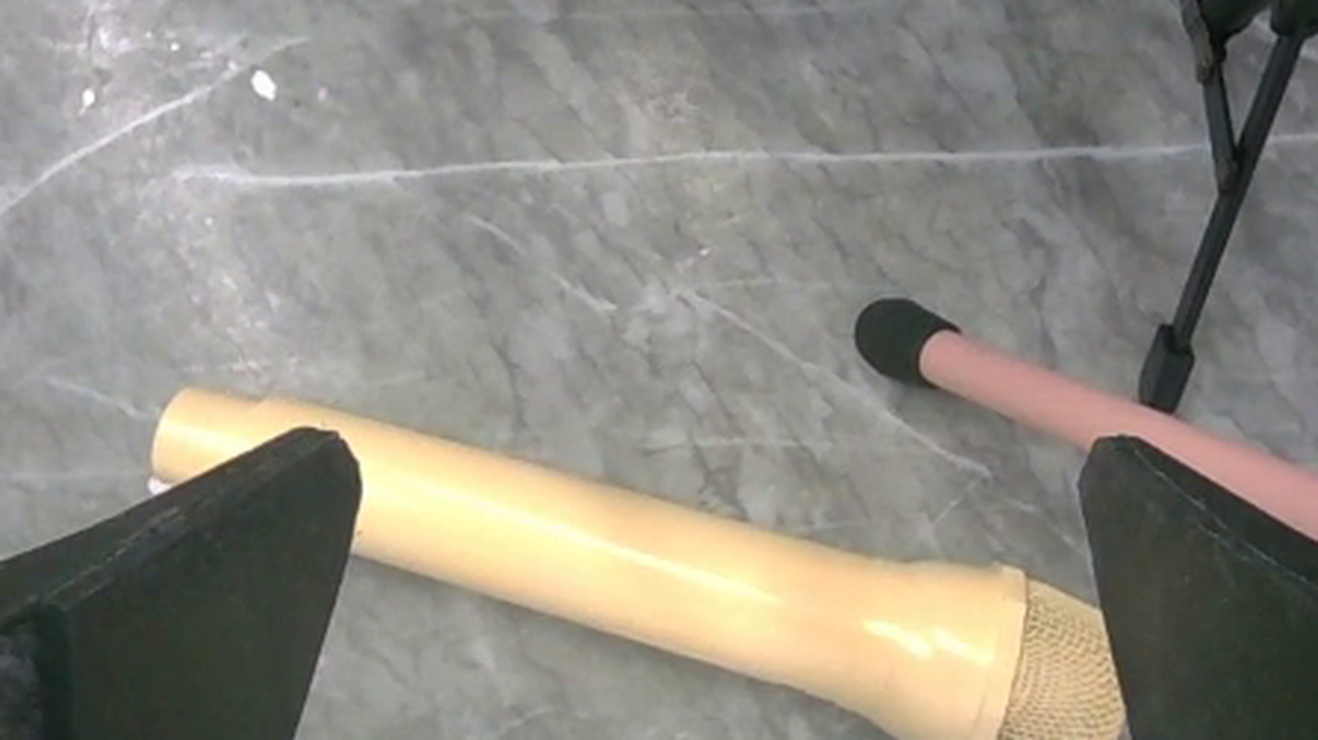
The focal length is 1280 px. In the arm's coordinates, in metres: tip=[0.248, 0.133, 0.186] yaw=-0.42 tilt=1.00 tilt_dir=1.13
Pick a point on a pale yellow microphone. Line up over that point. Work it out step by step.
Pale yellow microphone: pixel (664, 579)
Where the gripper would land: (714, 470)
Offset right in the picture ~ -0.011 m
Offset up in the picture ~ -0.025 m
Picture right, in the arm's axes = (cos(yaw), sin(yaw)) = (cos(-0.42), sin(-0.42)) = (0.913, -0.408)
Picture up, in the arm's axes = (-sin(yaw), cos(yaw)) = (0.408, 0.913)
Move = offset right * picture right + offset up * picture up = -0.011 * (0.913, -0.408) + (-0.025) * (0.408, 0.913) = (-0.020, -0.018) m
Goal = tip + move = (0.248, 0.133) + (-0.020, -0.018) = (0.228, 0.115) m
Length of the move = sqrt((-0.020)**2 + (-0.018)**2) = 0.027 m
Lined up already (within 0.02 m)? 0.027 >= 0.02, so no
